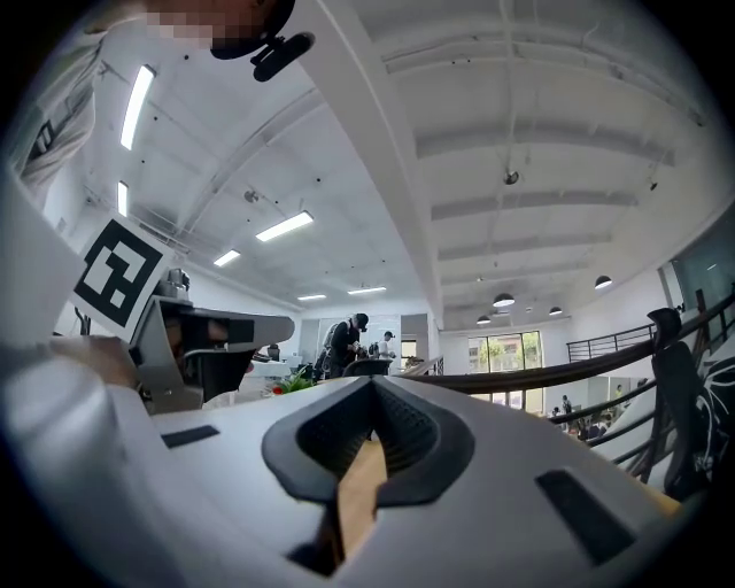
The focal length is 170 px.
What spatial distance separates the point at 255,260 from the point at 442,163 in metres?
5.757

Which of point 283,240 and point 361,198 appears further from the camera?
point 283,240

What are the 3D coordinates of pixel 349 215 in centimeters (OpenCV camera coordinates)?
(-42.4, -162.2, 342.0)

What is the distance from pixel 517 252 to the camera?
3781 millimetres

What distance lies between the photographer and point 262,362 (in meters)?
2.981

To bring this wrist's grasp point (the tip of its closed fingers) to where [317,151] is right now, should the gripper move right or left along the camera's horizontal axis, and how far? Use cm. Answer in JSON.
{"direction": "left", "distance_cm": 76.6}

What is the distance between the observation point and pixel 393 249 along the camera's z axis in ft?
14.916

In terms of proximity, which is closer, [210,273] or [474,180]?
[474,180]

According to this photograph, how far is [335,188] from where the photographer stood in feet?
9.112

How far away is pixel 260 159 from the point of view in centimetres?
205.1

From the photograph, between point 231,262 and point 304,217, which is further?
point 231,262

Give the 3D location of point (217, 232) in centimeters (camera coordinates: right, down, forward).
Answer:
(-406.8, -162.2, 362.0)

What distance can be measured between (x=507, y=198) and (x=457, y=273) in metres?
2.983

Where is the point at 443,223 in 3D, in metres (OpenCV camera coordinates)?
(1.606, -1.524, 3.470)

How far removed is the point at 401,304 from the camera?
5940 mm

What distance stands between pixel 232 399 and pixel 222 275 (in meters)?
3.911

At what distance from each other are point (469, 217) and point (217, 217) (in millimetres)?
5703

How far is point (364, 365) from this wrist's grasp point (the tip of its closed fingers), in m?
0.839

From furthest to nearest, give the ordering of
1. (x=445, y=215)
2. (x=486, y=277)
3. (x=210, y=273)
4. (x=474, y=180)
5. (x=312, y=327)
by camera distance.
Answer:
(x=312, y=327) → (x=486, y=277) → (x=210, y=273) → (x=445, y=215) → (x=474, y=180)

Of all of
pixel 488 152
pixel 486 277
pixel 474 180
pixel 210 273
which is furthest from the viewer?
pixel 486 277

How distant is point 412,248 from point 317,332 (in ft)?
19.763

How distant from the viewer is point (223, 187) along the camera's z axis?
2.179 meters

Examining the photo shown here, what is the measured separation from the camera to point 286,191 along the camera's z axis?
2.744 m

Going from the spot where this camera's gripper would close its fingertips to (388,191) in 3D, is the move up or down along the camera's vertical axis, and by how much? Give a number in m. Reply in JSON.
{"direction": "up", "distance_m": 0.747}

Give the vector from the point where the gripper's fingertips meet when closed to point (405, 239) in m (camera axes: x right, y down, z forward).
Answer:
(0.345, -0.561, 1.472)

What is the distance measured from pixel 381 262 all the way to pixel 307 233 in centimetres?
229.7

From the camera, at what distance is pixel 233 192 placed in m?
2.576
